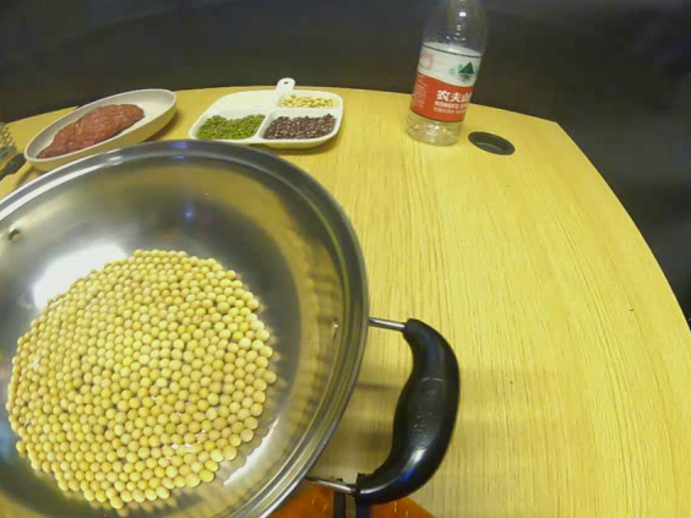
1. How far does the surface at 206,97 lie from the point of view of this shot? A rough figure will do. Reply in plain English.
52 centimeters or so.
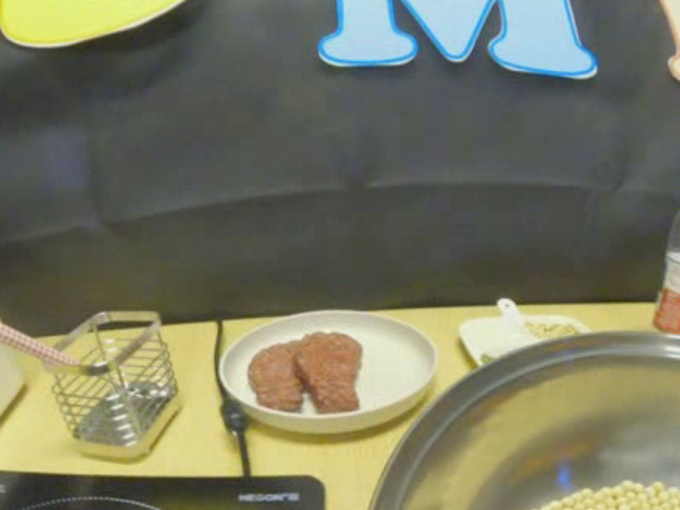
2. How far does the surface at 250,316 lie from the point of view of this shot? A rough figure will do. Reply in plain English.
67 centimeters or so.
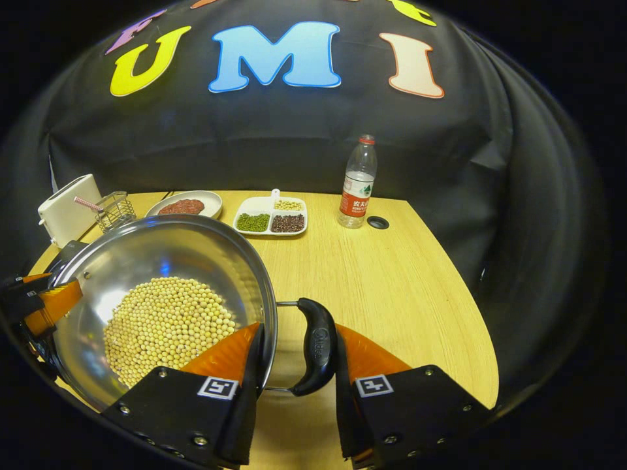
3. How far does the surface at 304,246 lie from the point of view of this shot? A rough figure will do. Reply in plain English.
41 centimeters or so.
